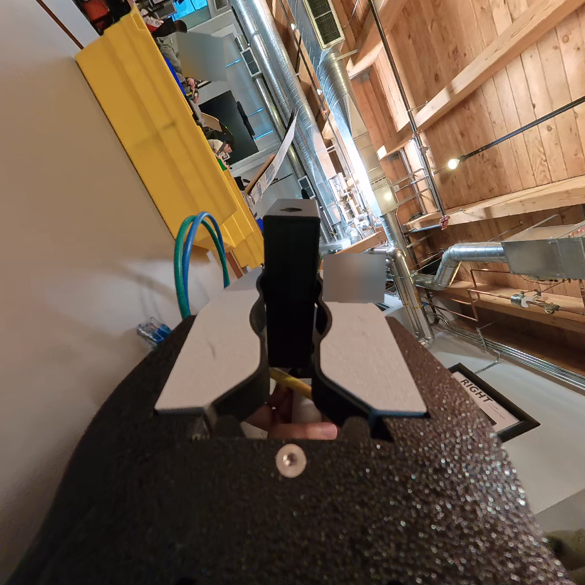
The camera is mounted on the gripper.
[request] am i right that the spot at pixel <528, 206> is further from camera than the spot at pixel <348, 386>
[reply] yes
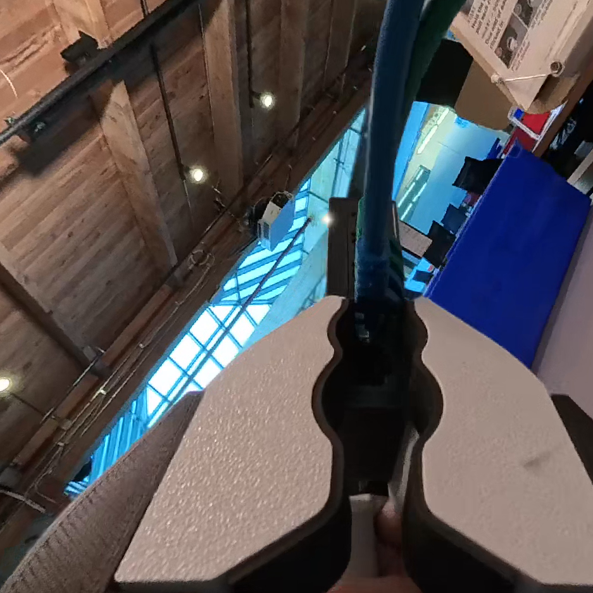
[request] am i right that the spot at pixel <447, 423> is further from camera than the spot at pixel <140, 27>
[reply] no
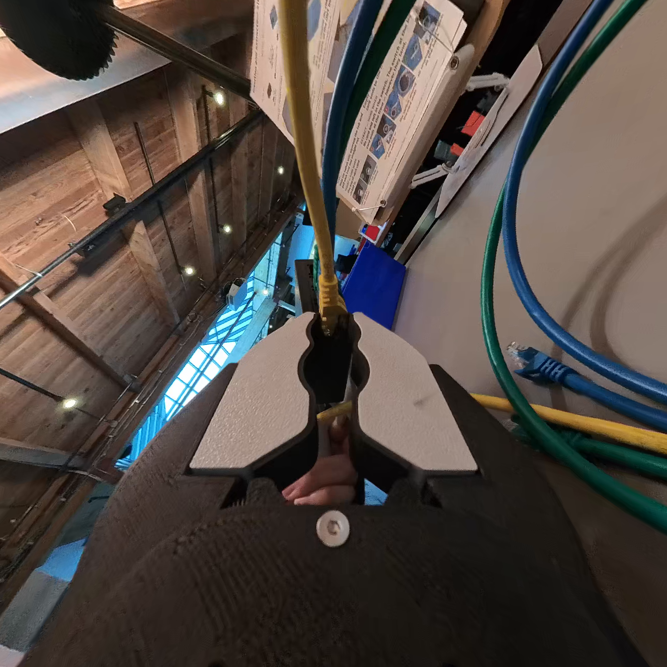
[request] am i right that the spot at pixel <174, 75> is further from camera than the spot at pixel <189, 428>
[reply] yes
